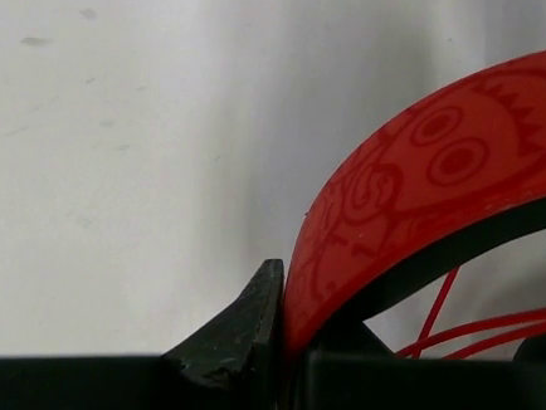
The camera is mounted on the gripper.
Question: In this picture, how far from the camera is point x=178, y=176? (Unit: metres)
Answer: Close to 0.235 m.

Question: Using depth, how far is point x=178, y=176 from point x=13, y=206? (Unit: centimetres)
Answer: It's about 7.9 cm.

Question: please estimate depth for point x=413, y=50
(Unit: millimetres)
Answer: It's 227 mm away.

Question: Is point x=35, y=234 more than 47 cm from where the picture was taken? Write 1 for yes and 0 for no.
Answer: 0

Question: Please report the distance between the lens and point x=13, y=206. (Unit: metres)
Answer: 0.241 m from the camera.

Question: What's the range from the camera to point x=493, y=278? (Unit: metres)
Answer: It's about 0.219 m away.

